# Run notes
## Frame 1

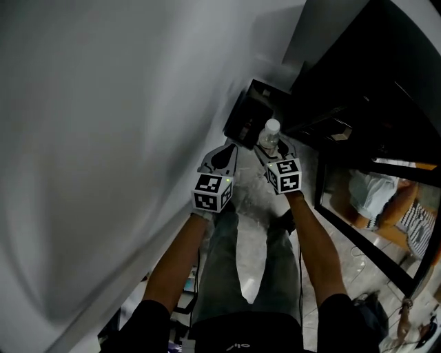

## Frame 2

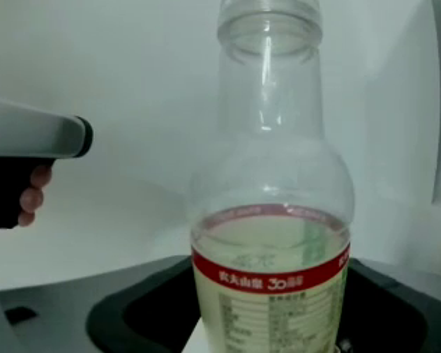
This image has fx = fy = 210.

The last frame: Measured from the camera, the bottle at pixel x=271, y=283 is 5.5 centimetres away.
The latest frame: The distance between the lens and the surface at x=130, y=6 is 20.2 centimetres.
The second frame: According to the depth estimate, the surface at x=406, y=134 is 33.0 centimetres from the camera.
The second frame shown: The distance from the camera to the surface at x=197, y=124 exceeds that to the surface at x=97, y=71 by 5.7 centimetres.
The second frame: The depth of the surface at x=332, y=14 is 28.4 centimetres.
